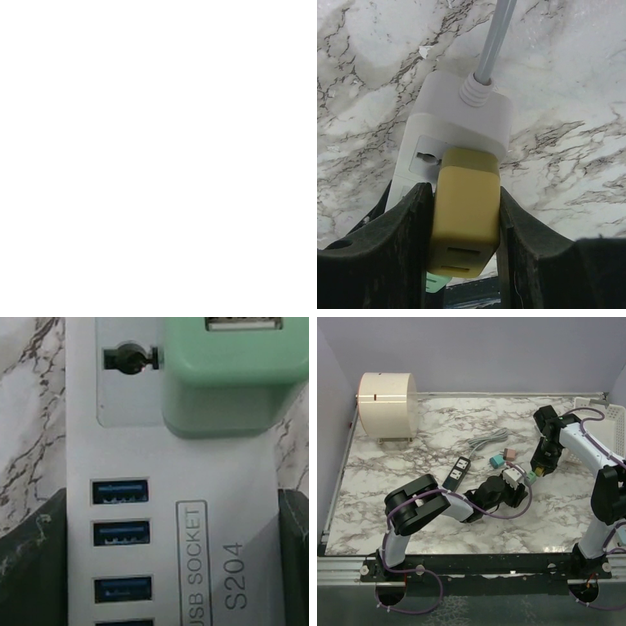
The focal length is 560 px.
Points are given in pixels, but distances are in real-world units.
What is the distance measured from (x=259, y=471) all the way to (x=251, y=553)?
0.02 m

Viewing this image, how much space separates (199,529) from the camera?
0.415 ft

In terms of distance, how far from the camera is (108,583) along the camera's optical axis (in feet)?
0.41

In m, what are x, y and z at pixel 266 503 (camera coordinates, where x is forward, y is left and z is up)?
(0.127, -0.026, -0.007)

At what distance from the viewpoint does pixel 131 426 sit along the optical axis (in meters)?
0.13

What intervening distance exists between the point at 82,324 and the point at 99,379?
0.01m

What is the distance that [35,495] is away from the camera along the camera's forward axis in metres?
0.19

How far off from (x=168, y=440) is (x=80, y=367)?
27 mm

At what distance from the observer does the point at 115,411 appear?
0.13 meters

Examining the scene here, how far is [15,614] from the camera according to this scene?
9.3 cm

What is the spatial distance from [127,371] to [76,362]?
0.01 m

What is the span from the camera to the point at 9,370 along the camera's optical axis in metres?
0.20

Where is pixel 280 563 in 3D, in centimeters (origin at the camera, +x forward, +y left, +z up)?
(12.6, -2.9, -2.1)

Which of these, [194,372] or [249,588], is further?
[249,588]

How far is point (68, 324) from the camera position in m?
0.13

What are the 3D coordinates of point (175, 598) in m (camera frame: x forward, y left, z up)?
(0.125, -0.005, -0.028)

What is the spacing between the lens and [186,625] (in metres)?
0.12

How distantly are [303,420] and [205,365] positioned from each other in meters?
0.13

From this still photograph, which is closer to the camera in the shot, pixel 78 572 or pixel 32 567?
pixel 32 567

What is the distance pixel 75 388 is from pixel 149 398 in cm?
1.7
